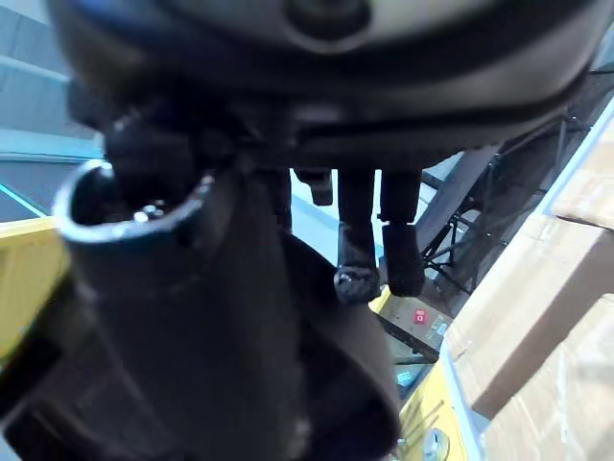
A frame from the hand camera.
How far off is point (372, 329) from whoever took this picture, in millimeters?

Around 116 millimeters.

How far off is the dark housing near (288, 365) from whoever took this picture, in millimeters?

Around 87 millimeters.

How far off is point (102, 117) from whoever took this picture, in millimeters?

Around 56 millimeters.

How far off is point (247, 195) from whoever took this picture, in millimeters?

Around 63 millimeters.

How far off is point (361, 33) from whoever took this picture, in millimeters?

Around 47 millimeters.

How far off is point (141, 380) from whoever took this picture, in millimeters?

Around 65 millimeters.

